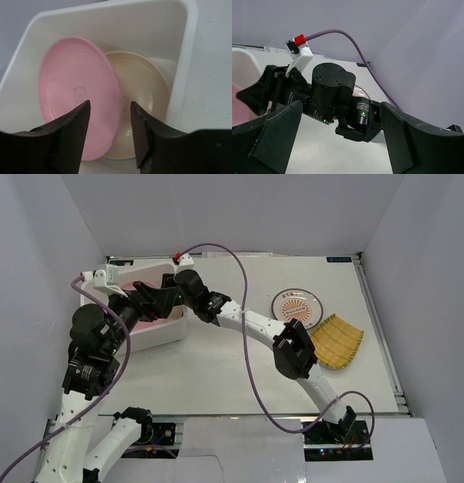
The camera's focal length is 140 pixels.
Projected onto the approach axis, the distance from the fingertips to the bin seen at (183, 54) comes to 4 centimeters.
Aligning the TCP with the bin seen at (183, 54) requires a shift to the right.
